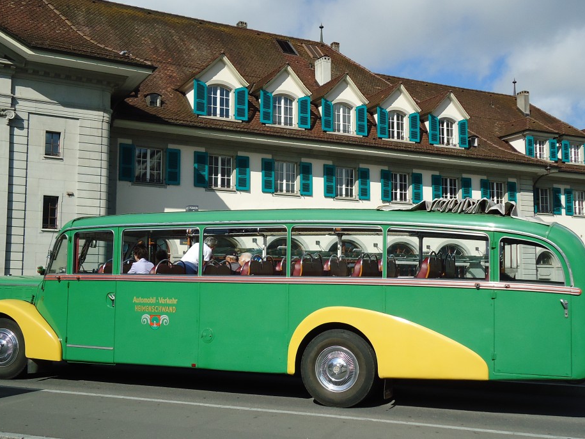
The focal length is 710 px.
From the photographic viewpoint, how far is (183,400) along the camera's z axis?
9.05 meters

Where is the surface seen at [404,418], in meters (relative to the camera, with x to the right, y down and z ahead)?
(1.30, 2.32, 8.20)

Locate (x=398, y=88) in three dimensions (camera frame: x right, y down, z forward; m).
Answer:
(5.12, -6.32, 34.06)

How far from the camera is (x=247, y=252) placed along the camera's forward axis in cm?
959

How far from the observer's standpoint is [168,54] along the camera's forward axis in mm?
32830

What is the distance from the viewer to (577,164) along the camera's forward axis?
39.5 meters

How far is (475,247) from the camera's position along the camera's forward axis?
8646mm

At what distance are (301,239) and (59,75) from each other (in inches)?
717

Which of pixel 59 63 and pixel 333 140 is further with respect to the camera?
pixel 333 140

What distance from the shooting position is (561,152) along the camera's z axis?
3930 cm

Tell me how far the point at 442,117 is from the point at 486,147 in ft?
10.5

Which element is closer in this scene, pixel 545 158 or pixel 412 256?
pixel 412 256

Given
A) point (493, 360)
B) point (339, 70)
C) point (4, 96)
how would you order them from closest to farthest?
point (493, 360) → point (4, 96) → point (339, 70)

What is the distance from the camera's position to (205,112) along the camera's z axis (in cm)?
2933

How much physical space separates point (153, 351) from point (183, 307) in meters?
0.76

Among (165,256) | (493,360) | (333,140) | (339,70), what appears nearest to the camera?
(493,360)

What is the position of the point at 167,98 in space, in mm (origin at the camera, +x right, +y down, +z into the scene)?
(-5180, -4997, 29391)

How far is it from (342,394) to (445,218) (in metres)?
2.57

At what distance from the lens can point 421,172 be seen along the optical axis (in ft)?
111

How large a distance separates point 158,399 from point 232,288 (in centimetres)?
171

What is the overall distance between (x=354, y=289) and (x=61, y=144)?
18.6 m

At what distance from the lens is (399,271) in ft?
29.2

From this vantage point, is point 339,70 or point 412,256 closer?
point 412,256
